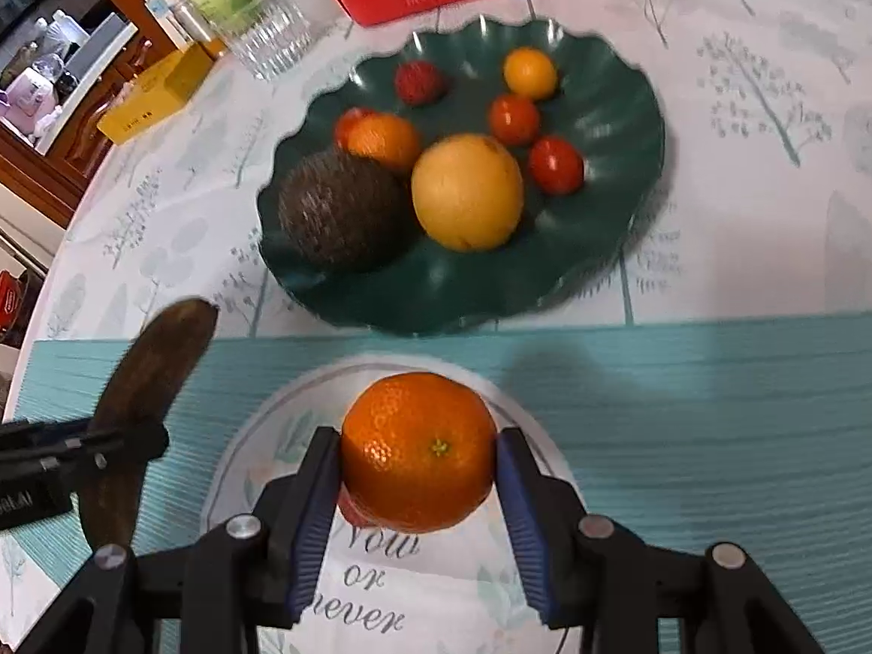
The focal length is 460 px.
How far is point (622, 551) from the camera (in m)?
0.069
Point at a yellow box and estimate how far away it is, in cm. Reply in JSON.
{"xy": [167, 85], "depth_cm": 46.0}
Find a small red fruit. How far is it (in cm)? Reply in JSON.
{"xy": [556, 167], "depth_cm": 20.4}
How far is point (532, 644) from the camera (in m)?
0.145
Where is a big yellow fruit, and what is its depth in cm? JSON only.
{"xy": [468, 190], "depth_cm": 18.8}
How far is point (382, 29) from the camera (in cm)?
37.5
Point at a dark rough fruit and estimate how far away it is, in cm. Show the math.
Location: (342, 210)
Opposite edges: (341, 269), (347, 153)
Span in pixels = √((347 - 341)² + (269 - 153)²) = 116 px
Physical span ≈ 5.7 cm
Depth = focal length × physical span / span in pixels = 460 × 5.7 / 116 = 22.6 cm
